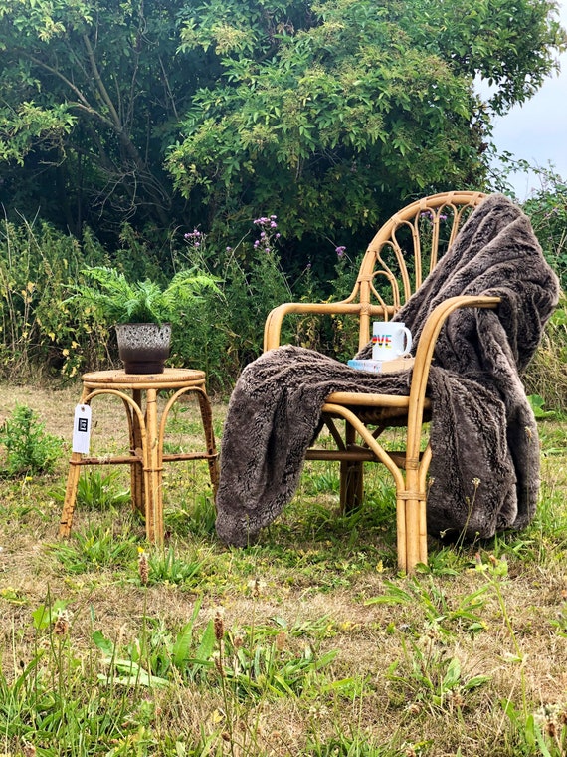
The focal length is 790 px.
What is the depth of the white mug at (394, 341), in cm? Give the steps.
Edge pixels: (371, 341), (412, 341)
Actual span ≈ 12.7 cm
Span in the image = 412 − 371 = 41 px
Distance from the camera = focal length × actual span / span in the image = 790 × 12.7 / 41 = 244.7 cm
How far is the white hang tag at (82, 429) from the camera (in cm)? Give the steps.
Edge pixels: (83, 404), (80, 454)
Actual span ≈ 14.5 cm
Span in the image = √((83 − 80)² + (454 − 404)²) = 50 px
Distance from the camera = focal length × actual span / span in the image = 790 × 14.5 / 50 = 229.1 cm
